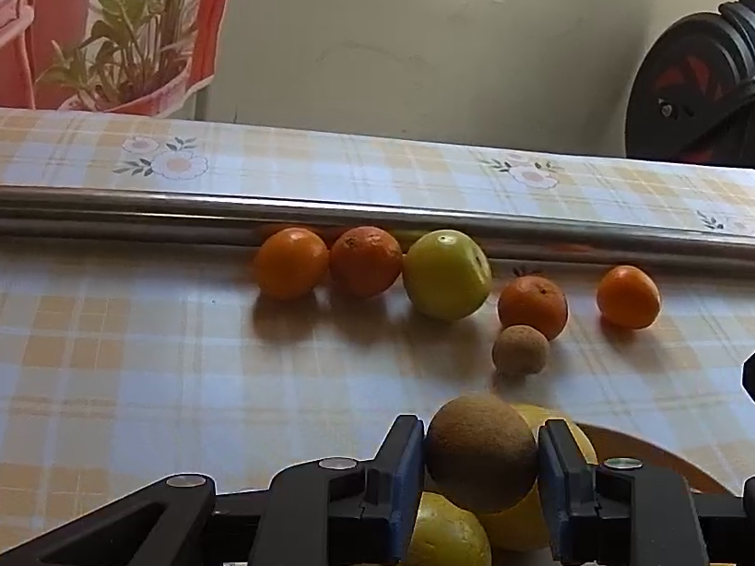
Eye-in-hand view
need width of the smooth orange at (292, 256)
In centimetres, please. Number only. 3.9
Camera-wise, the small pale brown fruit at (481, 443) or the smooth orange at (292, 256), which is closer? small pale brown fruit
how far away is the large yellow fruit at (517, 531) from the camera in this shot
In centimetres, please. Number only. 23.2
